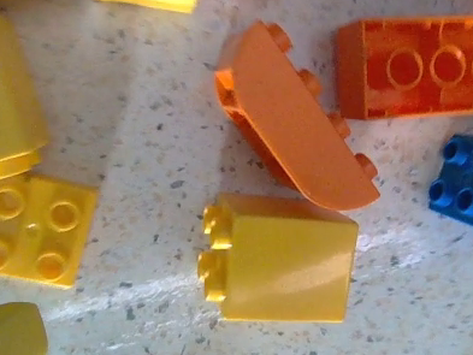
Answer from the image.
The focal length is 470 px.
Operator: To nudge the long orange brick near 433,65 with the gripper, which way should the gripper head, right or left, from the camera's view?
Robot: Right
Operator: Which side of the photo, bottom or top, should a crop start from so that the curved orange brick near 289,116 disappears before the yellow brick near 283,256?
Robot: Top
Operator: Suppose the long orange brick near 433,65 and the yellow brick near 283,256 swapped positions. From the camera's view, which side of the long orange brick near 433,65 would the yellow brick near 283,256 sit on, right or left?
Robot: Right
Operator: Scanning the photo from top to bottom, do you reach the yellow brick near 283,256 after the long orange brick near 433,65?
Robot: Yes
